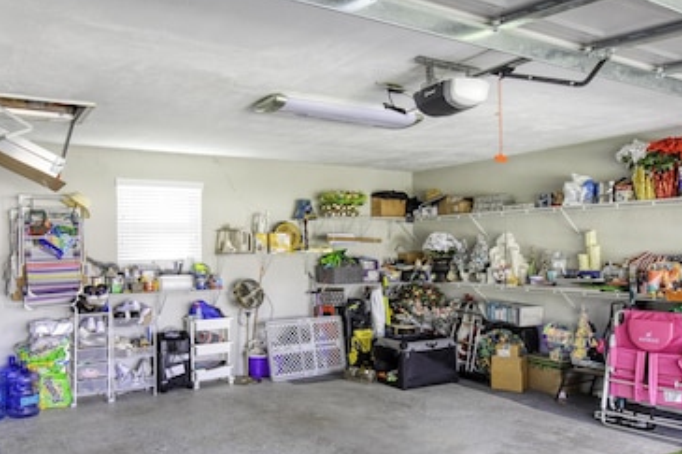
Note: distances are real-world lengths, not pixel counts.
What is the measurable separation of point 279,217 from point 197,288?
1.44 m

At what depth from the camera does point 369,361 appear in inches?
278

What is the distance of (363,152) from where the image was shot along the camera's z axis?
6.43m

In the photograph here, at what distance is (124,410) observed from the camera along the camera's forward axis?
519cm

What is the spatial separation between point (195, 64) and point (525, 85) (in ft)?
7.01

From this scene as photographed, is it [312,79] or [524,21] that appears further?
[312,79]

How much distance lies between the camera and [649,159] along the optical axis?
5517 mm

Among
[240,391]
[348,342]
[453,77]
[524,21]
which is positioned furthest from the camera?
[348,342]

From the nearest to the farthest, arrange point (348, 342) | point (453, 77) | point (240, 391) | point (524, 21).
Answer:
point (524, 21)
point (453, 77)
point (240, 391)
point (348, 342)

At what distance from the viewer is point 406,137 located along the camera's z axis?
5.58 meters

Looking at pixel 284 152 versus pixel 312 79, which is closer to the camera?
pixel 312 79

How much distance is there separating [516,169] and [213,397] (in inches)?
171

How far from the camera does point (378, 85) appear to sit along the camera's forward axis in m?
3.79

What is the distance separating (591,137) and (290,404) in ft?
12.9

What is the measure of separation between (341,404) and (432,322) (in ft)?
7.66

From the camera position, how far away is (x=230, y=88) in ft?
12.4

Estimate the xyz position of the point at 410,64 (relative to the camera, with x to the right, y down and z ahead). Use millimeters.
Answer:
(378, -923, 3405)

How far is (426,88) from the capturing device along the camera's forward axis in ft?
10.9

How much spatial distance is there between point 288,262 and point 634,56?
15.1ft

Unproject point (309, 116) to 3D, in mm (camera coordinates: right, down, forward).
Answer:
(-246, -782, 4138)

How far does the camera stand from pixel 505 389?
20.6ft

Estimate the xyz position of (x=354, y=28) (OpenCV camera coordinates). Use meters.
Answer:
(0.05, -0.94, 2.83)

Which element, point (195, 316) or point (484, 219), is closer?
point (195, 316)
